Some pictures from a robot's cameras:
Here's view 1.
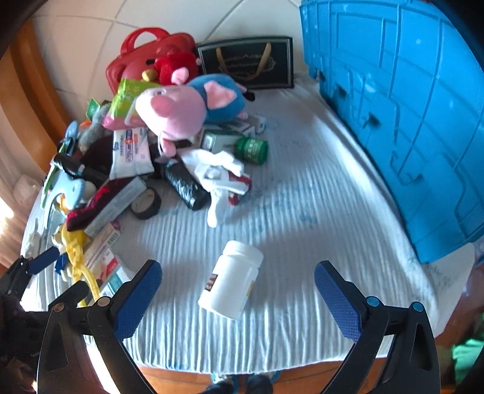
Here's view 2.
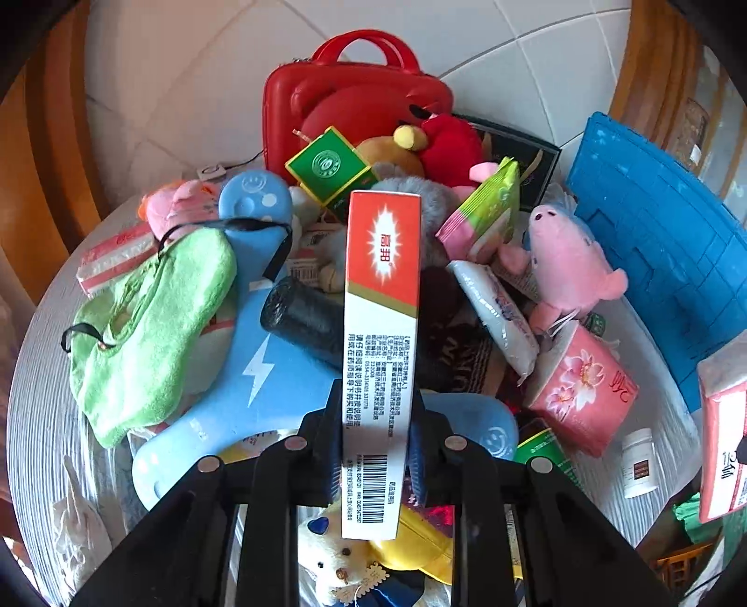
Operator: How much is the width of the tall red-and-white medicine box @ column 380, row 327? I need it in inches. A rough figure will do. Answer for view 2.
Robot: roughly 1 inch
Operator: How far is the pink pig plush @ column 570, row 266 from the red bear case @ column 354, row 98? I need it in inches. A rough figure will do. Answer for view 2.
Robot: I get 13 inches.
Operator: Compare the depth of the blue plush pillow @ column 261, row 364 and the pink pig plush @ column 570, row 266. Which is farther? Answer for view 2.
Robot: The pink pig plush is deeper.
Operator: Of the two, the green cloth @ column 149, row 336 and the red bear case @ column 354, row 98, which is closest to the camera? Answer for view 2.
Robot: The closer one is the green cloth.
